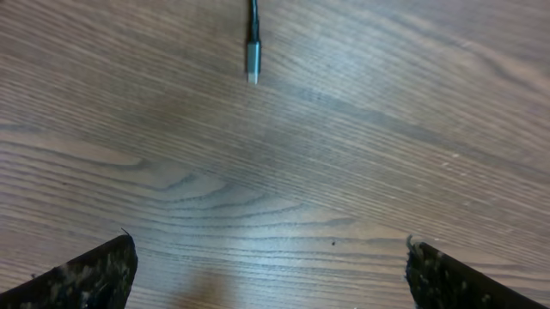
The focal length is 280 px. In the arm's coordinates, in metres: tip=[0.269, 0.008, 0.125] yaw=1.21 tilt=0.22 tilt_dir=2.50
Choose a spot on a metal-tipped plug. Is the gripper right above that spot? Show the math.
Metal-tipped plug: at (254, 44)
Where the gripper would land: (264, 156)
Error right in the picture: about -0.007 m
Error up in the picture: about 0.084 m
Picture right, in the arm's axes = (cos(yaw), sin(yaw)) = (cos(1.21), sin(1.21)) = (0.353, 0.936)
Picture up, in the arm's axes = (-sin(yaw), cos(yaw)) = (-0.936, 0.353)
Move = error right * picture right + error up * picture up = -0.007 * (0.353, 0.936) + 0.084 * (-0.936, 0.353) = (-0.081, 0.023) m
Goal = tip + move = (0.269, 0.008) + (-0.081, 0.023) = (0.188, 0.031) m
Distance to move = sqrt((-0.081)^2 + 0.023^2) = 0.084 m
Lined up (within 0.02 m)? 0.084 >= 0.02, so no
